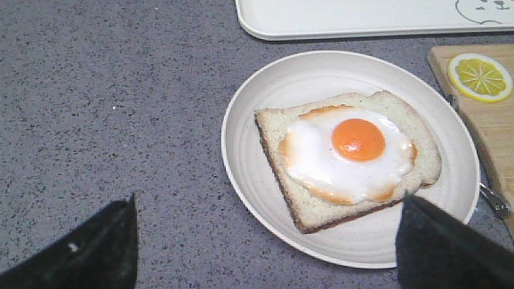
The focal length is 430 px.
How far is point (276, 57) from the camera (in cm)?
42.5
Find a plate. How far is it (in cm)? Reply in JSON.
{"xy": [303, 77], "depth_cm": 39.6}
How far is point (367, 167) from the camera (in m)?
0.328
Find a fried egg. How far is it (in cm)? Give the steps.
Location: (345, 152)
Endpoints: (299, 117), (394, 188)
Apparent span = √((394 − 299)² + (188 − 117)²) = 119 px
Actual span ≈ 9.0 cm
Depth = focal length × actual span / apparent span = 430 × 9.0 / 119 = 32.5 cm
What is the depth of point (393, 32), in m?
0.448
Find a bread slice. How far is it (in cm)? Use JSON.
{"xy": [313, 214], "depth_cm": 30.8}
